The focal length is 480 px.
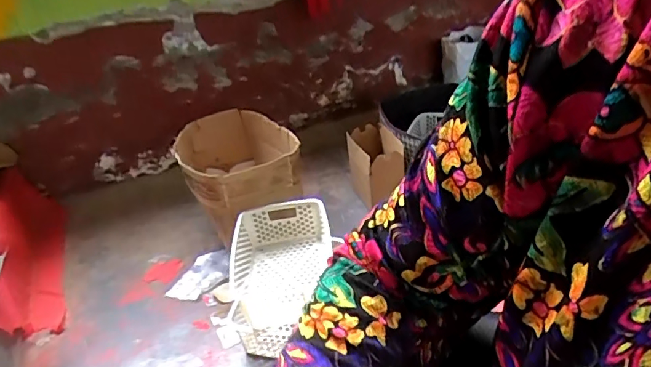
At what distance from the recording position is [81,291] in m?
1.231

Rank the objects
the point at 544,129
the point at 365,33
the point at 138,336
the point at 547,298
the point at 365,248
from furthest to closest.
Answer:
the point at 365,33 > the point at 138,336 > the point at 365,248 > the point at 547,298 > the point at 544,129

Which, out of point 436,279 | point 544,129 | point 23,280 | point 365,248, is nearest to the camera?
point 544,129

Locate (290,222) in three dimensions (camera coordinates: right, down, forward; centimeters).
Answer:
(-8.3, 9.2, 112.1)

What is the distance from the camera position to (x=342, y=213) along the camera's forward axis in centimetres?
136.1

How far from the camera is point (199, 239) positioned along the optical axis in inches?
54.44

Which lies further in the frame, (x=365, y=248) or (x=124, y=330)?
(x=124, y=330)

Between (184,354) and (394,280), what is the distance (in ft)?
2.734

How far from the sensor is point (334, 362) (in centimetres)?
29.5

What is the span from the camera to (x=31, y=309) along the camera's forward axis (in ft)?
3.732

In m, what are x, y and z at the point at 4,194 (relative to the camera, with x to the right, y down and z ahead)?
(-0.983, 0.033, 1.456)

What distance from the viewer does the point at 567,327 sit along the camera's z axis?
0.217 meters

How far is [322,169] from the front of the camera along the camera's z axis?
173.5 centimetres

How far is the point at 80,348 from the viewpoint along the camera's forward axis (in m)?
1.058

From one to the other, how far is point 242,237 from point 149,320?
287 mm

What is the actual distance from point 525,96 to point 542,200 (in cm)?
5.1

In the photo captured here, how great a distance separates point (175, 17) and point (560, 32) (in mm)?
1707

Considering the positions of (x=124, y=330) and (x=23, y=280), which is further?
(x=23, y=280)

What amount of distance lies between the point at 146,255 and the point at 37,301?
0.908ft

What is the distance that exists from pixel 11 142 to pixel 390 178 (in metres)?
1.234

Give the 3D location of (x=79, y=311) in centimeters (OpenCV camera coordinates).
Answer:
(-60.2, 31.4, 116.6)

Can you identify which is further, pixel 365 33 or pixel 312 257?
pixel 365 33

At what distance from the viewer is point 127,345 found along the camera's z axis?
1.041 metres
